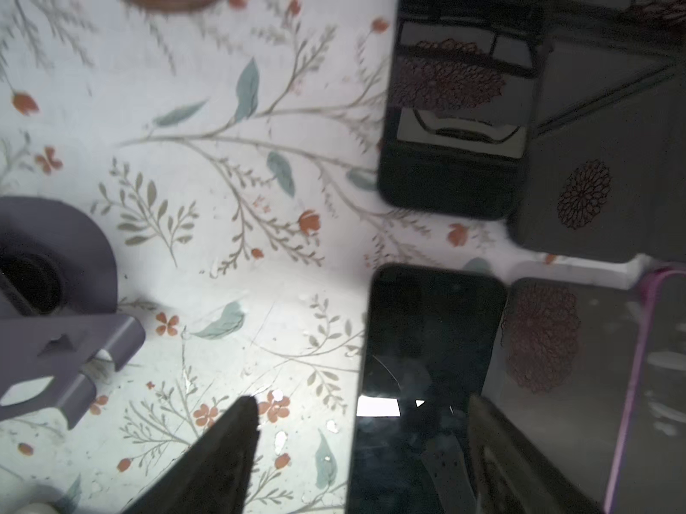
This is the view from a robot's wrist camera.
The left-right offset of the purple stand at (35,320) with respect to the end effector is 11.8 cm left.
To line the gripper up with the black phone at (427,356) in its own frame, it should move 3.6 cm right and 3.0 cm down.
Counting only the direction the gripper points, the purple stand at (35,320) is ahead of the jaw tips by 2.2 cm.
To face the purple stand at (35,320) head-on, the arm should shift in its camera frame up.
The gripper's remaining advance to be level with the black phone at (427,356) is 5.1 cm.
